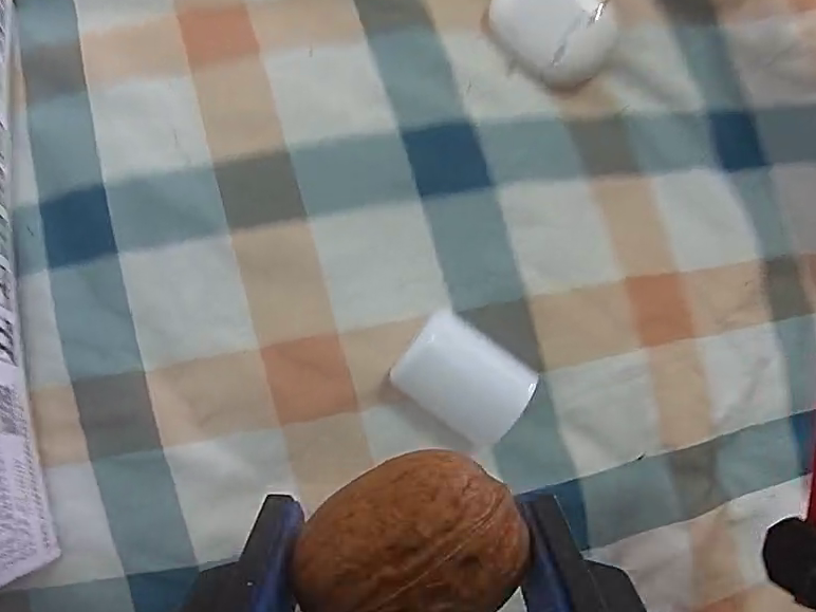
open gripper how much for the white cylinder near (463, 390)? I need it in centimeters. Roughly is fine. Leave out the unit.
5
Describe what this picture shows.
A gripper with dark jaws holds a brown walnut above a checked cloth, with a white cylinder and a shiny white rounded object lying on it and parts of other items at the edges.
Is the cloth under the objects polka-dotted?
No, it's checked.
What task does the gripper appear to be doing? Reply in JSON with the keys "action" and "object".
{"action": "holding or picking up", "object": "walnut"}
